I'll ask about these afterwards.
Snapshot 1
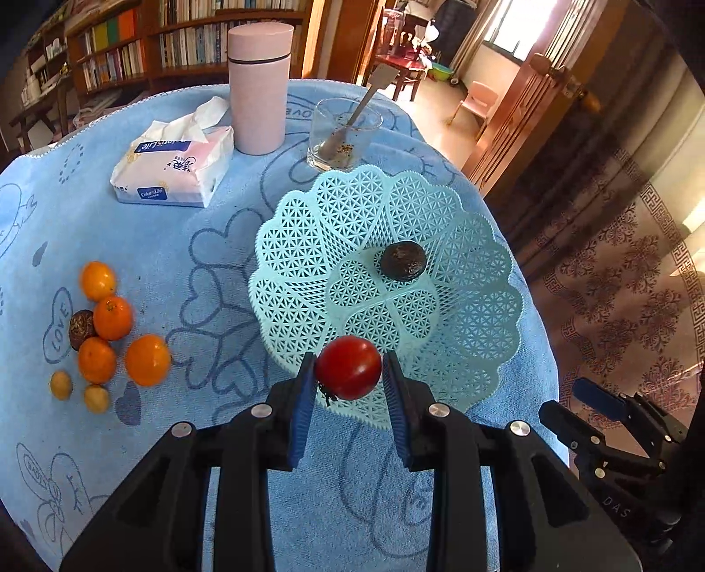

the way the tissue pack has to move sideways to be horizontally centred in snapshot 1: right.
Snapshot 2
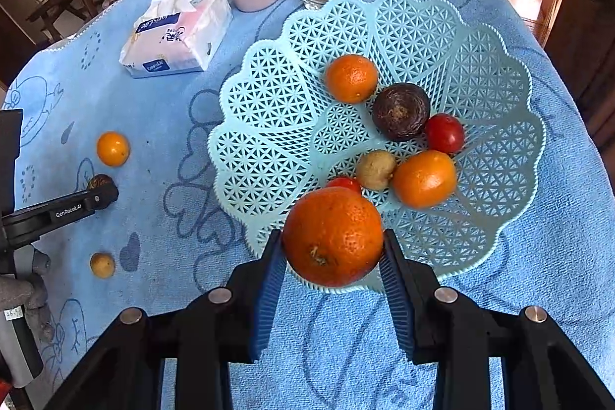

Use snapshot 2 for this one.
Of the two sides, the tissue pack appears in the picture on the left.
